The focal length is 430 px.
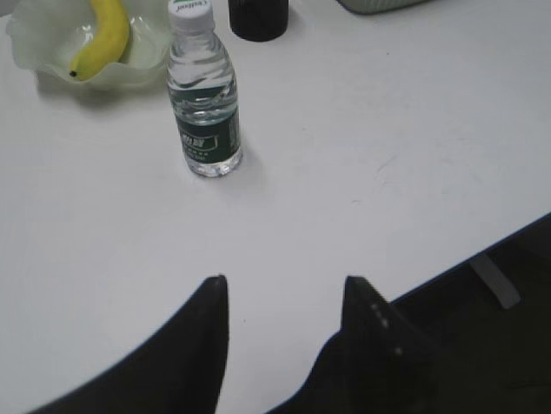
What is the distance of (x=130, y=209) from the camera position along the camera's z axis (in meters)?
0.42

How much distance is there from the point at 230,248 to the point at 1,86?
1.168 ft

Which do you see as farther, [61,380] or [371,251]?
[371,251]

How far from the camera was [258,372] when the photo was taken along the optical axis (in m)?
0.34

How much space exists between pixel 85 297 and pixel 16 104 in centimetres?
26.8

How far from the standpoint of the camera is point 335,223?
16.24 inches

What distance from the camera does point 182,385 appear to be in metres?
0.07

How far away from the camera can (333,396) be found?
12.92 inches

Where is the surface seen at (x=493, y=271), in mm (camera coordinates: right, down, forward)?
(202, 60, 403)

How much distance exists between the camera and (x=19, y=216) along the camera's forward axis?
1.341 ft

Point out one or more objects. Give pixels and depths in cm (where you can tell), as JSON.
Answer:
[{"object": "plate", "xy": [31, 60], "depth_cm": 47.3}, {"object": "water bottle", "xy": [202, 107]}, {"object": "banana", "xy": [105, 38], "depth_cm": 49.6}]

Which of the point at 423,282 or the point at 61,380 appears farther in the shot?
the point at 423,282

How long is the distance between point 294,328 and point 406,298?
103mm

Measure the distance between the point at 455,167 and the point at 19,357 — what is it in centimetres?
43.5

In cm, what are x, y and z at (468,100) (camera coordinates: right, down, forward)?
(23.1, -12.7, 51.0)

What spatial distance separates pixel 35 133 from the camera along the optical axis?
46.7 centimetres

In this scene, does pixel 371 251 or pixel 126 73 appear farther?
pixel 126 73

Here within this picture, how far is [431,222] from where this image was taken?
41.5 centimetres
